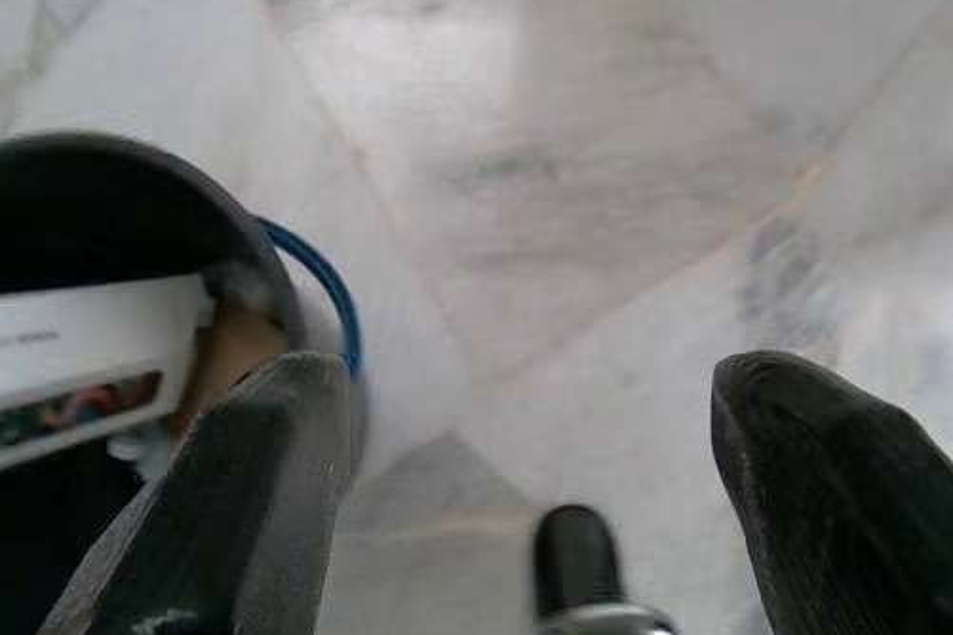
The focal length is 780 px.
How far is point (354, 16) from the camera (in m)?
0.732
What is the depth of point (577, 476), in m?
0.638
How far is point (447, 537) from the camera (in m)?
0.643
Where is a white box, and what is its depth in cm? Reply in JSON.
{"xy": [27, 373], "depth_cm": 49.0}
